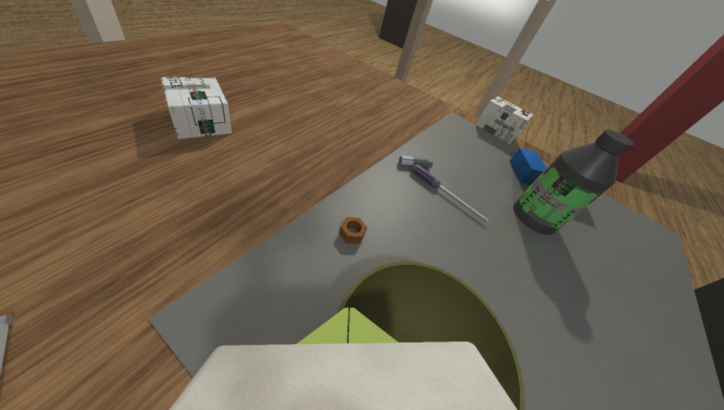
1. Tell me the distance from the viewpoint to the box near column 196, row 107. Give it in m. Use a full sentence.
Looking through the camera, the box near column 196, row 107 is about 0.33 m away.
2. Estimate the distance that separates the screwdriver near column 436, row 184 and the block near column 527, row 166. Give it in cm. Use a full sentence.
Between the screwdriver near column 436, row 184 and the block near column 527, row 166, the distance is 18 cm.
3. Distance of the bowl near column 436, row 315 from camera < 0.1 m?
no
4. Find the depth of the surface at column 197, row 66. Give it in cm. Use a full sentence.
From the lens, the surface at column 197, row 66 is about 48 cm away.
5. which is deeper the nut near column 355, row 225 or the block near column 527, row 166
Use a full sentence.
Out of the nut near column 355, row 225 and the block near column 527, row 166, the one further from the camera is the block.
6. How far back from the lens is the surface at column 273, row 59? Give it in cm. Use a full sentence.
In this image, the depth of the surface at column 273, row 59 is roughly 56 cm.
